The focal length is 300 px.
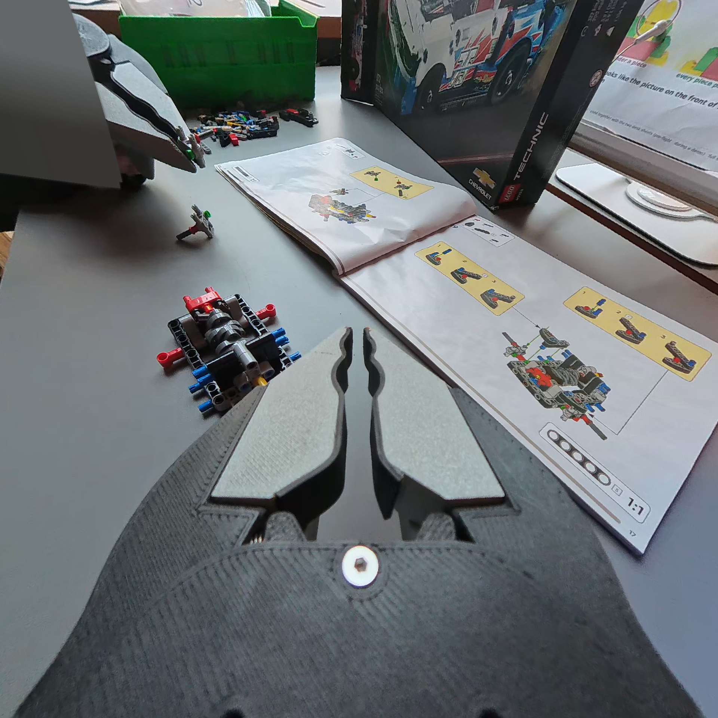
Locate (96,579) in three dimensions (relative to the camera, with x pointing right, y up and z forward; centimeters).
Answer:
(-12.1, -10.2, 13.9)

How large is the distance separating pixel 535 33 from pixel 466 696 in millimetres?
418

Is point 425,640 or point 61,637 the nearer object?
point 425,640

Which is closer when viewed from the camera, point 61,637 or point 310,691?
point 310,691

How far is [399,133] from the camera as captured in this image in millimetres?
481

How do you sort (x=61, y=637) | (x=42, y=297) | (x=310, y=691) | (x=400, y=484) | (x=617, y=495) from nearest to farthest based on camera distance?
(x=310, y=691)
(x=400, y=484)
(x=61, y=637)
(x=617, y=495)
(x=42, y=297)

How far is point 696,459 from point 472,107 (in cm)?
39.4

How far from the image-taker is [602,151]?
30.9 cm

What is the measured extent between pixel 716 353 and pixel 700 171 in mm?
158

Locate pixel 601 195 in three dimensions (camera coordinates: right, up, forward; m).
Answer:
(0.309, 0.207, 0.383)

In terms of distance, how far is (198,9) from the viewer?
476 millimetres

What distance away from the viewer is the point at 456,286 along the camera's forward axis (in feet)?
0.866

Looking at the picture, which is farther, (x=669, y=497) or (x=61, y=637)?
(x=669, y=497)

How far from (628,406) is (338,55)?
0.928m

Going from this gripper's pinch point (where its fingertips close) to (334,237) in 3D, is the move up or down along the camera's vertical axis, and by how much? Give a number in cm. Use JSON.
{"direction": "up", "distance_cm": 9.9}

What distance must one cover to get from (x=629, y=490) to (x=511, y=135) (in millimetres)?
331

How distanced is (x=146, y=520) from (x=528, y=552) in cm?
7.4

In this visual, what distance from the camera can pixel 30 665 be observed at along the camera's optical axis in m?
0.122

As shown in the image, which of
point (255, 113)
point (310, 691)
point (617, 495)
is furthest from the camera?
point (255, 113)

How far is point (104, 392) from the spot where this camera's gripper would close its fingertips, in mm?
172

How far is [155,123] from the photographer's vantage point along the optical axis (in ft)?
0.848

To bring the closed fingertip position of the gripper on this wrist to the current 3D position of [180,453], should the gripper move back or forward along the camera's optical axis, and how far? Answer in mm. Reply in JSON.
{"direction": "forward", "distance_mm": 21}

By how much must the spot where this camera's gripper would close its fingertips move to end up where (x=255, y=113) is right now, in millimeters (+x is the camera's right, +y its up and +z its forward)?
(-167, 385, 337)

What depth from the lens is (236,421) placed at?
3.26 inches

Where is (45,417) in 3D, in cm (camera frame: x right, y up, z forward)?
(-19.0, -3.5, 18.3)

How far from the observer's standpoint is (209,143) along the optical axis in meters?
0.427

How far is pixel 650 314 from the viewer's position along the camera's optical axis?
0.835 ft
